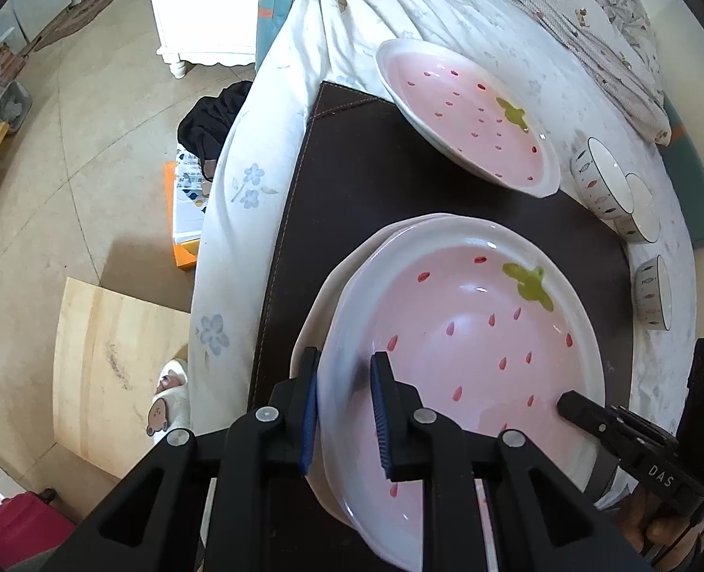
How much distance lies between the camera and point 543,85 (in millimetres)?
316

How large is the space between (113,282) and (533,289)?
0.740 metres

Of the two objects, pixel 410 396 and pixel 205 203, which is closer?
pixel 410 396

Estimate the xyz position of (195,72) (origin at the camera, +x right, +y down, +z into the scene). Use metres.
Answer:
(-0.470, -0.648, 0.622)

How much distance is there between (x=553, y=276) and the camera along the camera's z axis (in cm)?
14.8

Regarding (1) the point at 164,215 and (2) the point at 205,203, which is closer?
(2) the point at 205,203

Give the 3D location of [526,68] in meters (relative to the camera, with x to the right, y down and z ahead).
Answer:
(0.282, -0.346, 0.311)

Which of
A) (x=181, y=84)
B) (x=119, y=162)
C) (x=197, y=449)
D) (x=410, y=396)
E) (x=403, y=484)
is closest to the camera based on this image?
(x=197, y=449)

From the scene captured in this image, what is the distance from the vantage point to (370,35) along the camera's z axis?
21.9 cm

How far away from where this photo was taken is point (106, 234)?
513mm

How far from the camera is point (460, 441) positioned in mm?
68

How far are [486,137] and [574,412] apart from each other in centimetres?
23.7

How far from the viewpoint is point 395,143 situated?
202 millimetres

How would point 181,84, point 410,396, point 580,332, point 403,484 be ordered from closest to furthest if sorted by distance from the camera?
1. point 410,396
2. point 403,484
3. point 580,332
4. point 181,84

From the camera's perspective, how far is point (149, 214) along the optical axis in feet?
1.809

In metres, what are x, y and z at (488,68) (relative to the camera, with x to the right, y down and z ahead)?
(0.182, -0.285, 0.276)

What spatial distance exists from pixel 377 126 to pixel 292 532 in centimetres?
29.3

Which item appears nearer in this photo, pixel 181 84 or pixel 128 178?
pixel 128 178

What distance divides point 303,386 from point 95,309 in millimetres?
527

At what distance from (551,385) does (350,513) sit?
0.141 metres

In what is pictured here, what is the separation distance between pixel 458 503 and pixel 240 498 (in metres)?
0.048

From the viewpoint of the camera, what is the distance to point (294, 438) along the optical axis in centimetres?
7.4

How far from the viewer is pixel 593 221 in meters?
0.283
